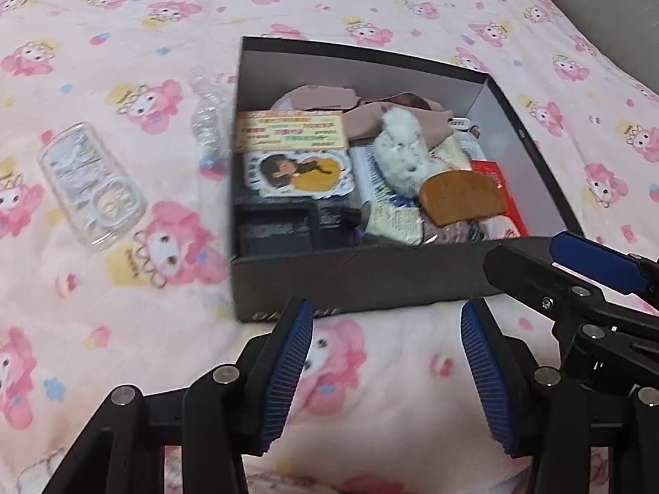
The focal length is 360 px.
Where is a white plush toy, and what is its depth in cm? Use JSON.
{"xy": [403, 157], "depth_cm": 33.2}
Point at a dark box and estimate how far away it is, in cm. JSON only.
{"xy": [344, 280], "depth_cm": 24.2}
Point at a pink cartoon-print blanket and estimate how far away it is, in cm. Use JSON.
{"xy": [406, 423], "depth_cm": 24.8}
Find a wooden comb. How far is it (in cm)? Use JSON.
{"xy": [455, 194], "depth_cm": 33.6}
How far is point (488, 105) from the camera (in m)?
0.43
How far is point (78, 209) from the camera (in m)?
0.25
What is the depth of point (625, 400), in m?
0.07
